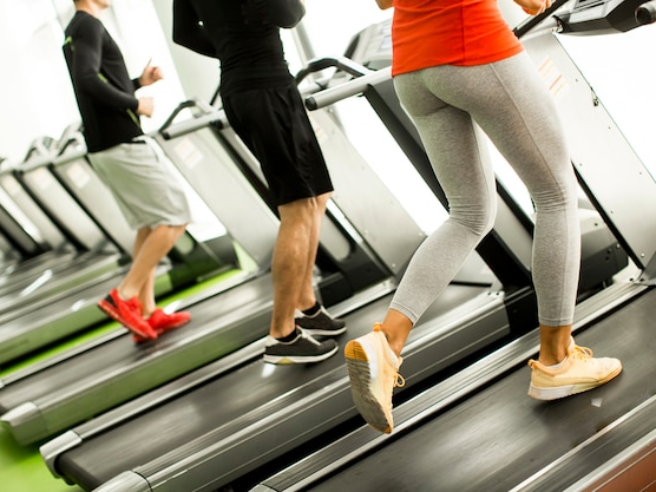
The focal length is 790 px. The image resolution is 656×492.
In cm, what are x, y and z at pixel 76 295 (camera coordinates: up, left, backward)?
(-33, 169, -528)

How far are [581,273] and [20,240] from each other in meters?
6.37

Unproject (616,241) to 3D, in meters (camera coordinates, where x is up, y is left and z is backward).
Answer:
(0.02, -1.04, -2.87)

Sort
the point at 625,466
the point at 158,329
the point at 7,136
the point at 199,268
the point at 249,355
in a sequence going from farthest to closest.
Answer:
the point at 7,136
the point at 199,268
the point at 158,329
the point at 249,355
the point at 625,466

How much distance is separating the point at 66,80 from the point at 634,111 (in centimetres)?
742

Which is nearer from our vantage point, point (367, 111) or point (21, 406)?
point (21, 406)

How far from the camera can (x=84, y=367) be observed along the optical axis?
3667 mm

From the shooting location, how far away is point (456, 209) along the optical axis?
1.85 metres

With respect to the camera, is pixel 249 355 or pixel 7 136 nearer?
pixel 249 355

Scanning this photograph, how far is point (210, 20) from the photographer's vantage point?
2.43m

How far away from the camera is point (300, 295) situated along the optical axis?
2874mm

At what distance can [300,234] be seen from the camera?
8.21 ft

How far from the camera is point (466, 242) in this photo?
183cm

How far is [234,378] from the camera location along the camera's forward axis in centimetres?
297

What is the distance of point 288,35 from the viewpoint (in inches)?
225

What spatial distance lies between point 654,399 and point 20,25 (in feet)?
29.6

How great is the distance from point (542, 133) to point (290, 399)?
49.4 inches

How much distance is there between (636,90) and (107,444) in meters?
2.46

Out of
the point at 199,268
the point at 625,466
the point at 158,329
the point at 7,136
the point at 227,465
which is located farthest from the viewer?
the point at 7,136

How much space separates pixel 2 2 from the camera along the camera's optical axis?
892cm

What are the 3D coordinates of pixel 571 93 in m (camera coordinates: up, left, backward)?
(0.47, -0.75, -2.45)

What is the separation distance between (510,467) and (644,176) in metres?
1.29

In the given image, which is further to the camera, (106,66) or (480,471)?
(106,66)
